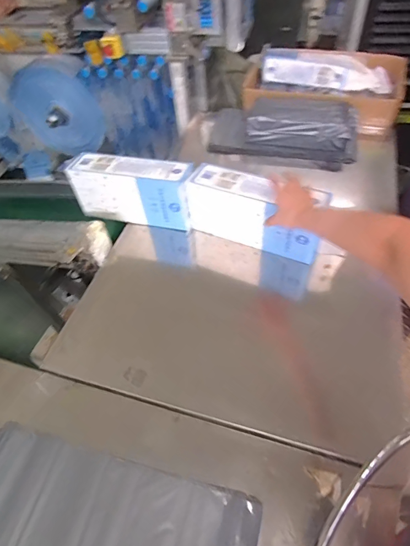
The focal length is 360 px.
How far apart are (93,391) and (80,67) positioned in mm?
1389

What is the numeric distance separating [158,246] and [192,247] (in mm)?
102

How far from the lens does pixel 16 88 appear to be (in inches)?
60.28

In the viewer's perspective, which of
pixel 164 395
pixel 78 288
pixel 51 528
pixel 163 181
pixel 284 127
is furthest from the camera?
pixel 78 288

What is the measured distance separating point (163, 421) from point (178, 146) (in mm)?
1373

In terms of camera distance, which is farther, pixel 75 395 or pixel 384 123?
pixel 384 123

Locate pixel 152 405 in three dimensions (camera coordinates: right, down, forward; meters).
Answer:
(-0.101, 0.255, 0.687)

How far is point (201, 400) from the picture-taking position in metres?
0.684

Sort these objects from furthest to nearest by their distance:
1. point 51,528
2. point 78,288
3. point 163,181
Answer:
point 78,288, point 163,181, point 51,528

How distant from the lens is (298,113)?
1116 millimetres

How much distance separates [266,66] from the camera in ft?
4.433

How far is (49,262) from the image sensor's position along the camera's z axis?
969 mm

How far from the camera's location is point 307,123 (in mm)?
1113

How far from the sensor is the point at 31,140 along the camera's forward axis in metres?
1.854

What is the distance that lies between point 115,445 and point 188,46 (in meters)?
1.336

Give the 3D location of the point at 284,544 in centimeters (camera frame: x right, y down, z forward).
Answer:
(12.2, 41.7, 54.7)

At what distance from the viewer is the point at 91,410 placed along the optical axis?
68.3 cm

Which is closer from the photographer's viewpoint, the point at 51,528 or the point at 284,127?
the point at 51,528

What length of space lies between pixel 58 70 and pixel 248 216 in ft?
3.993

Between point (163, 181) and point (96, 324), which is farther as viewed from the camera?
point (163, 181)

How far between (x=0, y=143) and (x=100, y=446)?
1.885 metres

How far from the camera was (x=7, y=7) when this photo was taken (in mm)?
1332

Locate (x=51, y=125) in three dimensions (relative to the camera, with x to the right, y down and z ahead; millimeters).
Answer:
(-716, -690, 1664)
